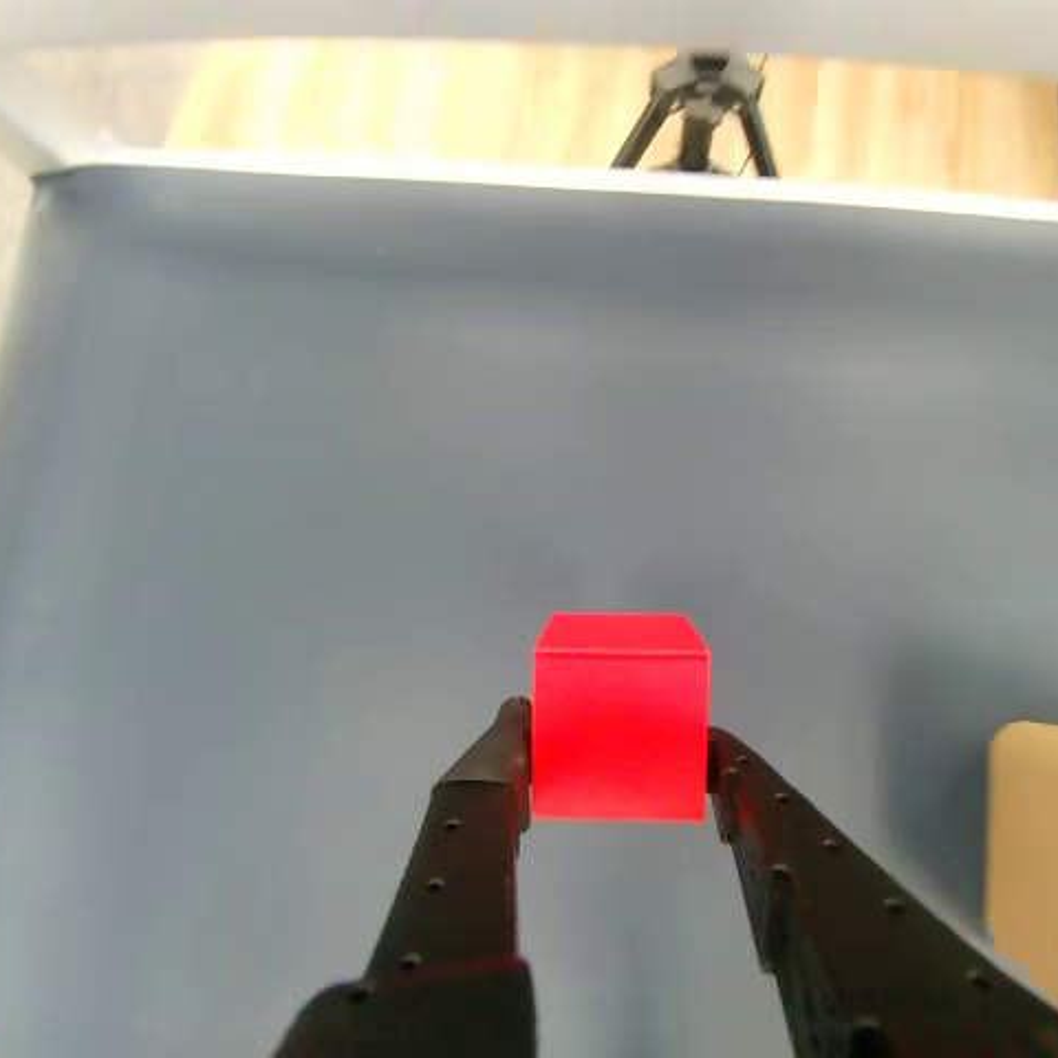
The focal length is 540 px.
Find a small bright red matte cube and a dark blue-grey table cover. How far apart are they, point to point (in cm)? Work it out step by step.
Small bright red matte cube: pixel (618, 677), depth ≈ 12.7 cm
Dark blue-grey table cover: pixel (962, 474), depth ≈ 23.2 cm
Difference across the image ≈ 16.3 cm
Depth difference = 23.2 - 12.7 = 10.5 cm
Straight-line distance = sqrt(difference across the image^2 + depth difference^2) = sqrt(16.3^2 + 10.5^2) = 19.4 cm
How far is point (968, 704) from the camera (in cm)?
23.1
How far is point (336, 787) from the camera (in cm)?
23.2
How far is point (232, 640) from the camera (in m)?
0.235
